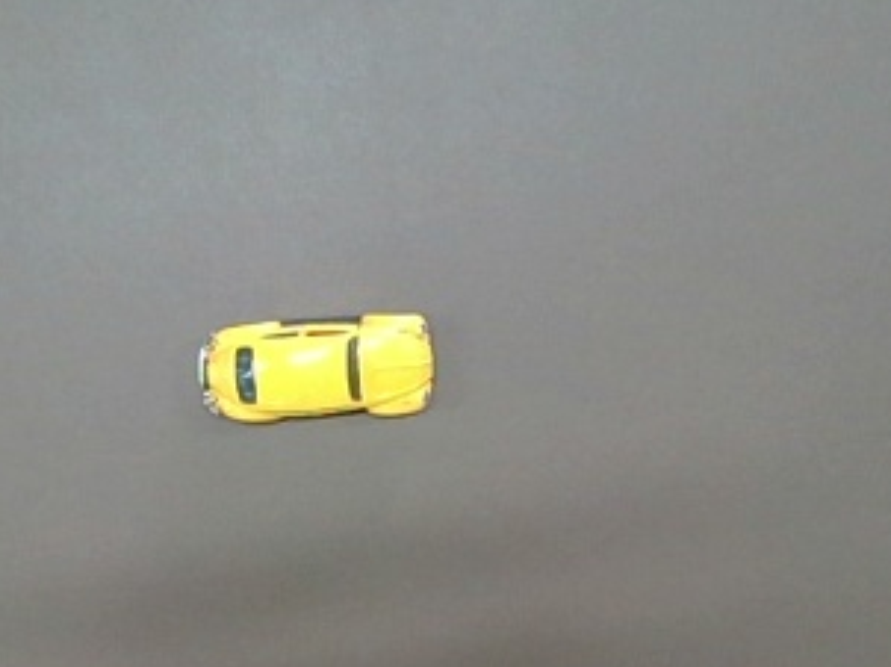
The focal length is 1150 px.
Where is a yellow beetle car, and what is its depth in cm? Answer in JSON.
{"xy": [311, 367], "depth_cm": 52.3}
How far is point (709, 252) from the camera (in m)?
0.545
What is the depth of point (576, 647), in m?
0.577
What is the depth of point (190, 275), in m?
0.547
